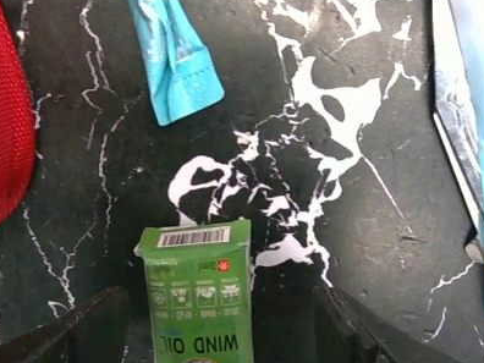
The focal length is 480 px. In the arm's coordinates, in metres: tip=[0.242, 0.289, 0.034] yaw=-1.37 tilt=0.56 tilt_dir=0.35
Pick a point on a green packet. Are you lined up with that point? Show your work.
Green packet: at (198, 267)
Going straight down, the gripper lands at: (220, 295)
Offset right in the image ≈ -0.007 m
Offset up in the image ≈ 0.011 m
Image right, in the arm's axes = (cos(yaw), sin(yaw)) = (cos(-1.37), sin(-1.37)) = (0.199, -0.980)
Image up, in the arm's axes = (-sin(yaw), cos(yaw)) = (0.980, 0.199)
Move = offset right * image right + offset up * image up = -0.007 * (0.199, -0.980) + 0.011 * (0.980, 0.199) = (0.009, 0.009) m
Target = tip + move = (0.242, 0.289) + (0.009, 0.009) = (0.251, 0.298) m
Distance to move = sqrt(0.009^2 + 0.009^2) = 0.013 m
Lined up (within 0.02 m)? 0.013 < 0.02, so yes
